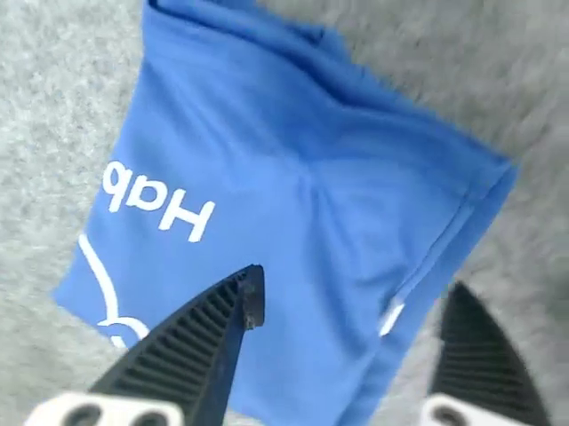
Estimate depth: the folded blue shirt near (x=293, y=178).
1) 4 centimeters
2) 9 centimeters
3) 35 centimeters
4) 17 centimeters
4
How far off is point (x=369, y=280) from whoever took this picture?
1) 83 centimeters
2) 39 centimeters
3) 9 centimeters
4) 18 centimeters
4
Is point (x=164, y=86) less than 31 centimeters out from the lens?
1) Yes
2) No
1
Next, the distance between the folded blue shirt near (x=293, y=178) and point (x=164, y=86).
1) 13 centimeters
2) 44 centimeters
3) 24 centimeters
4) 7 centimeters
4
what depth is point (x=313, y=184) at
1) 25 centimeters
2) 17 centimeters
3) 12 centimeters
2
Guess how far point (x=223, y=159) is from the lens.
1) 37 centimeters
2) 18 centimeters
2
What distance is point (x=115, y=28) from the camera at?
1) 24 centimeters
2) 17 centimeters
2
